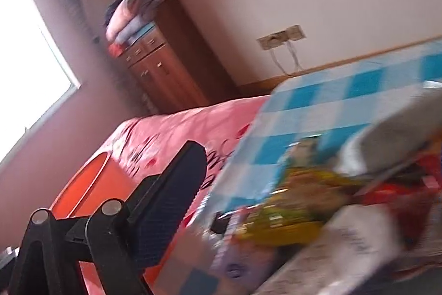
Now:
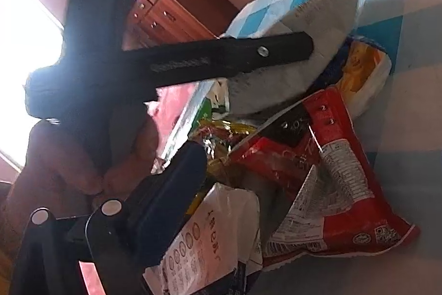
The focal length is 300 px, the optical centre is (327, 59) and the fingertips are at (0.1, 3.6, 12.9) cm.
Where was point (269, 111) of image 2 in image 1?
[382, 167]
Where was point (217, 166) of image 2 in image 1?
[334, 203]
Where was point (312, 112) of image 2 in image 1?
[426, 169]
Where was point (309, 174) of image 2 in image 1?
[434, 210]
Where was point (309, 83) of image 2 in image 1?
[409, 149]
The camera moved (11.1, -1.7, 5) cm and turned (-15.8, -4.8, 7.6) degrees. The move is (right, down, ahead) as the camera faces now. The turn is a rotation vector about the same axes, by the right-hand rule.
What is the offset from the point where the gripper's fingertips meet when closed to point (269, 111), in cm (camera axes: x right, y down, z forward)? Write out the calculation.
Match in image 1: (382, 167)
Lens distortion: small
Without the rotation = (382, 167) rotated by (15.8, 4.8, -7.6) degrees = (413, 72)
Disparity in x = 413 − 269 = 144 px
Pixels from centre = 413 − 327 = 86 px
Depth = (focal length × move right − pixels from centre × move ahead) ÷ disparity = (300 × 11.1 − 86 × 5) ÷ 144 = (3330 − 430) ÷ 144 = 2900 ÷ 144 = 20.1 cm
Right of the camera ≈ -4.0 cm
Down from the camera ≈ 3.6 cm
From the fingertips = (right, down, depth) − fingertips = (-4.0, 3.6, 20.1) − (0.1, 3.6, 12.9) = (-4.1, 0.0, 7.2) cm
Between the fingers? no
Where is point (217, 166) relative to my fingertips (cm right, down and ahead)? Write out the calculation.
Match in image 1: (334, 203)
Lens distortion: too large to triangulate
Depth by eye ≈ 17.5 cm
Right of the camera ≈ -7.1 cm
Down from the camera ≈ 6.9 cm
From the fingertips = (right, down, depth) − fingertips = (-7.1, 6.9, 17.5) − (0.1, 3.6, 12.9) = (-7.2, 3.3, 4.6) cm
Between the fingers? no
